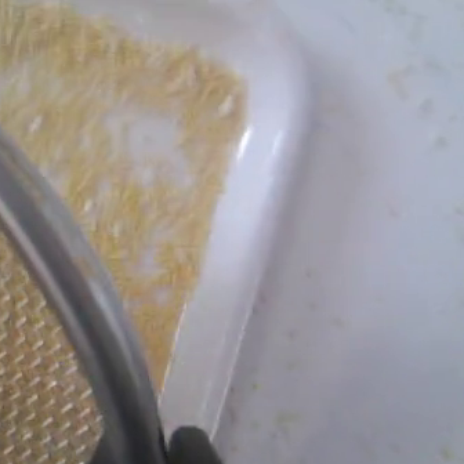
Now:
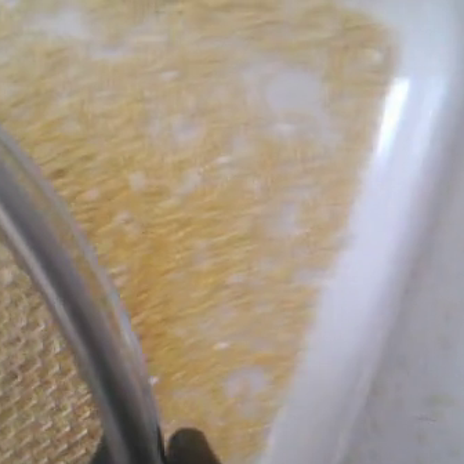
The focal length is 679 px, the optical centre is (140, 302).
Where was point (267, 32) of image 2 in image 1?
[127, 82]
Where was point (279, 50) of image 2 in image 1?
[139, 99]
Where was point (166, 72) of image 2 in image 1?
[35, 116]
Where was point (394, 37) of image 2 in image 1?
[240, 91]
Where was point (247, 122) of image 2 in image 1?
[112, 164]
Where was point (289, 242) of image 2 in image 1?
[154, 274]
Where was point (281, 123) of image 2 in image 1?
[143, 166]
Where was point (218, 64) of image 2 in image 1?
[84, 110]
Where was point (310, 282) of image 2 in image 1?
[174, 311]
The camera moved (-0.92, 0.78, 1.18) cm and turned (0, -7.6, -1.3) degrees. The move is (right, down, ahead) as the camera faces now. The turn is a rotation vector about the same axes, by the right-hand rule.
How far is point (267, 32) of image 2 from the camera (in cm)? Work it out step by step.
Match in image 1: (127, 82)
Lens distortion: small
Without the rotation = (127, 82) rotated by (0, 7.6, 1.3) degrees = (222, 81)
Parallax in y = 81 - 32 = 49 px
Pixels from centre = 81 - 302 = -221 px
Depth = (focal length × move down - pixels from centre × move ahead) / parallax = (679 × 0.78 - (-221) × 1.18) / 49 = (529.62 - (-260.78)) / 49 = 790.4 / 49 = 16.1 cm
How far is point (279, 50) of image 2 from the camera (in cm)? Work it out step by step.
Match in image 1: (139, 99)
Lens distortion: small
Without the rotation = (139, 99) rotated by (0, 7.6, 1.3) degrees = (234, 98)
Parallax in y = 98 - 50 = 48 px
Pixels from centre = 98 - 302 = -204 px
Depth = (focal length × move down - pixels from centre × move ahead) / parallax = (679 × 0.78 - (-204) × 1.18) / 48 = (529.62 - (-240.72)) / 48 = 770.34 / 48 = 16.0 cm
